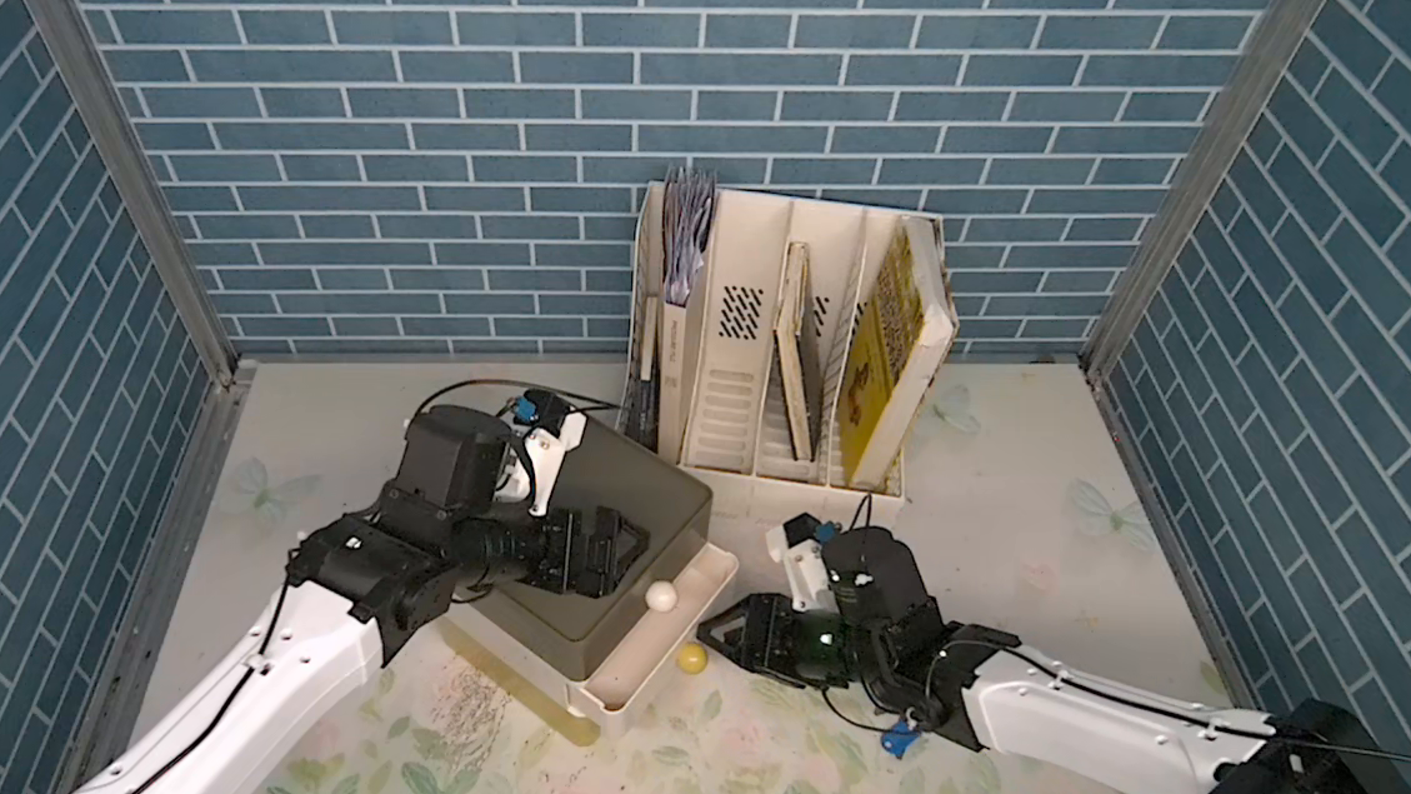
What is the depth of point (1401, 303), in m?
0.79
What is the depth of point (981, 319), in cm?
122.4
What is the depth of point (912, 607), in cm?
68.9
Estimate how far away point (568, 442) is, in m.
0.71
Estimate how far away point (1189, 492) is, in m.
1.09
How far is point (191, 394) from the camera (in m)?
1.20
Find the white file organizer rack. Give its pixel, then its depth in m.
(775, 345), 0.997 m
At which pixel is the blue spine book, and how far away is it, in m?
(658, 400), 0.946 m
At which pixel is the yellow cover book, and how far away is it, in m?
(907, 335), 0.921 m
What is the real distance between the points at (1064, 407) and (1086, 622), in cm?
33.4
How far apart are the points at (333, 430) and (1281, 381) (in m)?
1.06
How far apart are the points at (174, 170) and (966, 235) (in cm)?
93.4
